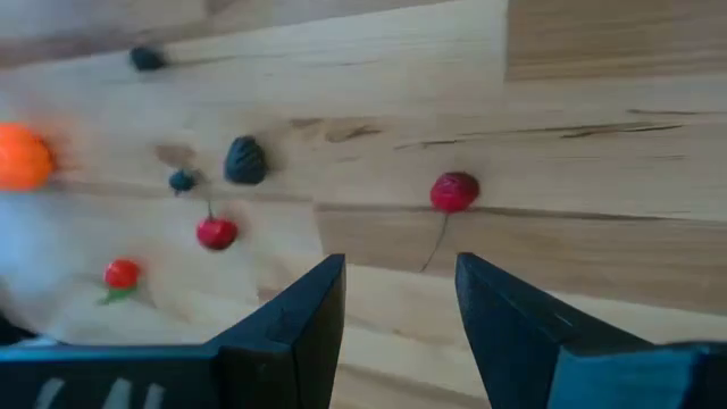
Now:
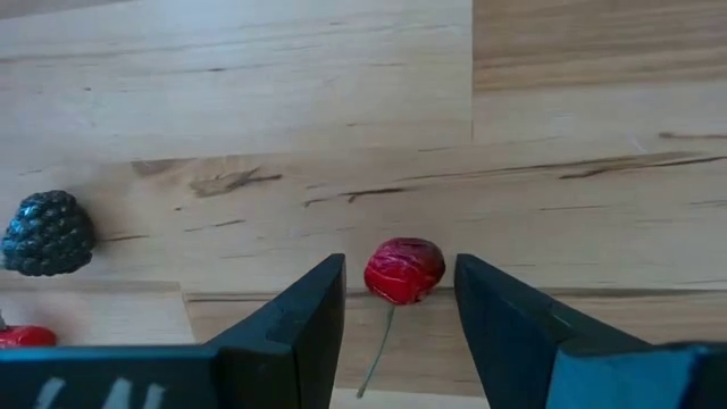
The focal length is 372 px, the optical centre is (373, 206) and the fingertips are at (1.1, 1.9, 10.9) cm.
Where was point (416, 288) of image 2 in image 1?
[460, 200]
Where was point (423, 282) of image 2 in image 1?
[465, 197]
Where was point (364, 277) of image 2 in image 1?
[429, 195]
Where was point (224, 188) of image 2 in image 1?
[345, 137]
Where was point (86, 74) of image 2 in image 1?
[270, 66]
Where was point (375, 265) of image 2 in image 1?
[435, 189]
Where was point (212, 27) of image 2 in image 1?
[346, 39]
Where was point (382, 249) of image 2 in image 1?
[440, 179]
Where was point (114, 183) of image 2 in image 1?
[279, 132]
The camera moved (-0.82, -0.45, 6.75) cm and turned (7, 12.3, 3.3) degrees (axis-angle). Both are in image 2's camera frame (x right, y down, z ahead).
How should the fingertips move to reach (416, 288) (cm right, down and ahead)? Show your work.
In image 1: (460, 200)
Lens distortion: small
Without the rotation = (460, 200) rotated by (-7, -12.3, -3.3) degrees = (380, 243)
Parallax in y = 243 - 288 = -45 px
Pixels from centre = 243 - 206 = 37 px
Depth = (focal length · move down - pixels from centre · move ahead) / parallax = (372 · (-0.45) - 37 · 6.75) / (-45) = (-167.4 - 249.75) / (-45) = -417.15 / (-45) = 9.3 cm
Right of the camera = (x - centre x) · depth / focal length = (416 - 373) · 9.3 / 372 = 1.1 cm
Down from the camera = (y - centre y) · depth / focal length = (288 - 206) · 9.3 / 372 = 2.1 cm
From the fingertips = (right, down, depth) - fingertips = (1.1, 2.1, 9.3) - (1.1, 1.9, 10.9) = (0.0, 0.2, -1.6) cm
Is that point where the fingertips would close? yes
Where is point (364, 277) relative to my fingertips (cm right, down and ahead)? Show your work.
In image 1: (429, 195)
Lens distortion: small
Without the rotation = (429, 195) rotated by (-7, -12.3, -3.3) degrees = (349, 240)
Parallax in y = 240 - 277 = -37 px
Pixels from centre = 240 - 206 = 34 px
Depth = (focal length · move down - pixels from centre · move ahead) / parallax = (372 · (-0.45) - 34 · 6.75) / (-37) = (-167.4 - 229.5) / (-37) = -396.9 / (-37) = 10.7 cm
Right of the camera = (x - centre x) · depth / focal length = (364 - 373) · 10.7 / 372 = -0.3 cm
Down from the camera = (y - centre y) · depth / focal length = (277 - 206) · 10.7 / 372 = 2.0 cm
From the fingertips = (right, down, depth) - fingertips = (-0.3, 2.0, 10.7) - (1.1, 1.9, 10.9) = (-1.4, 0.1, -0.2) cm
Is that point where the fingertips would close? yes
